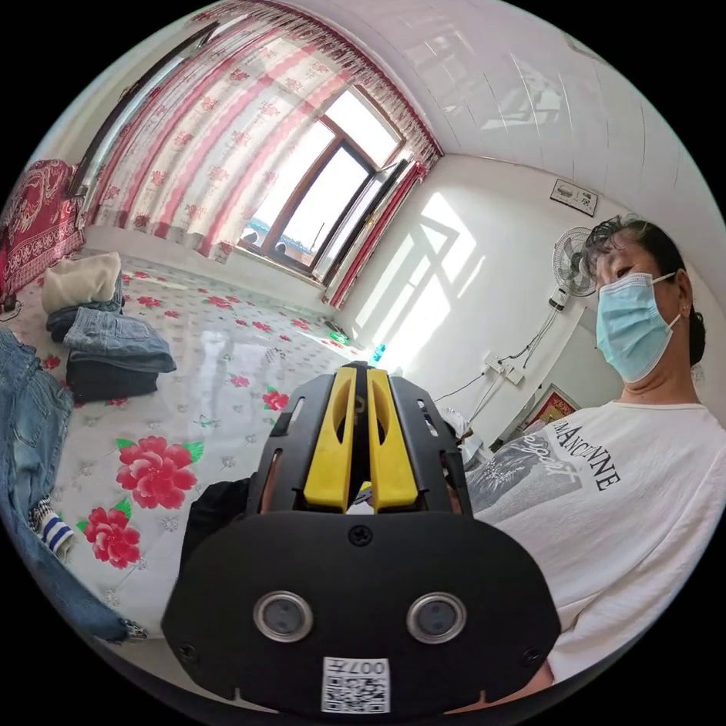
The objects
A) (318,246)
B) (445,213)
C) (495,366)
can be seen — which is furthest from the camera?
(318,246)

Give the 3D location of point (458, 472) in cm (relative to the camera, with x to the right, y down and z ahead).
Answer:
(3.3, 3.8, 6.6)

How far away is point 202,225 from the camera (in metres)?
1.166

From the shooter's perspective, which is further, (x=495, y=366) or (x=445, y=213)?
(x=445, y=213)

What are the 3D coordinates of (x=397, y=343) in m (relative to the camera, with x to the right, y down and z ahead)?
(0.330, -0.192, 2.071)

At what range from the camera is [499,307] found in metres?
1.496

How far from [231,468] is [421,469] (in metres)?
0.575

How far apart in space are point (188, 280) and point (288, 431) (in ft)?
6.323

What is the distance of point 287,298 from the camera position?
2.121m

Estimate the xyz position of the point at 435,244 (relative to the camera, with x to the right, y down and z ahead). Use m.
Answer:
(0.703, -1.154, 1.868)

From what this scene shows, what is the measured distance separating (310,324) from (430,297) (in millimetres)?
1223

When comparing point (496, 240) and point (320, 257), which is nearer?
point (496, 240)

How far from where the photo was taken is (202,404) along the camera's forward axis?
0.573m

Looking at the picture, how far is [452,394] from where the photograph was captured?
169.7 centimetres

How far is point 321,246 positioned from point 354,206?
2.014 ft

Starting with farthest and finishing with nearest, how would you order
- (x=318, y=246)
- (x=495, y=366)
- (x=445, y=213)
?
(x=318, y=246) → (x=445, y=213) → (x=495, y=366)

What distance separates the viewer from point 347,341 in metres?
2.239

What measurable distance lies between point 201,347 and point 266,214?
161.5 centimetres

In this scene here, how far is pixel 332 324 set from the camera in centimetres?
254.2

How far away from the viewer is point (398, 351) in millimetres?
2049

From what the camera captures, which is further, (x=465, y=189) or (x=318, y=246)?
(x=318, y=246)

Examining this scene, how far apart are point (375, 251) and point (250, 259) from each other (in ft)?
4.480

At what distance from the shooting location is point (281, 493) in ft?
0.190
